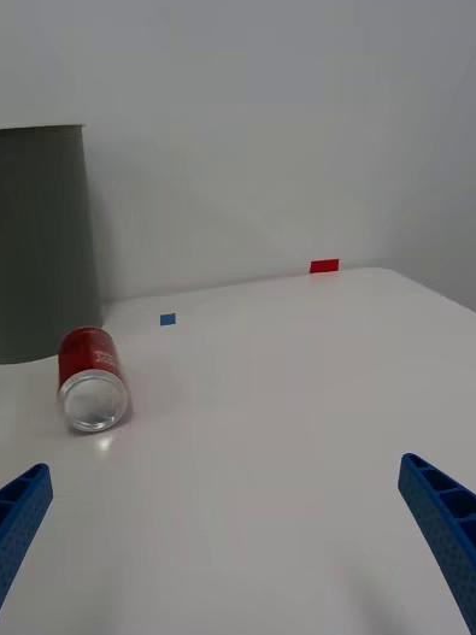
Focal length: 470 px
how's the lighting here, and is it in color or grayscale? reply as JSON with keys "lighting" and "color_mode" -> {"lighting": "somewhat dim", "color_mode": "color"}
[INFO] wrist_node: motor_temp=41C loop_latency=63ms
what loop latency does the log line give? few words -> 63 ms
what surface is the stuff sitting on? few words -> a plain white tabletop
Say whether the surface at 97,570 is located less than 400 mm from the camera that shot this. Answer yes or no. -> Yes.
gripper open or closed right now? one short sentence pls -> The gripper is open, with its two fingers wide apart.
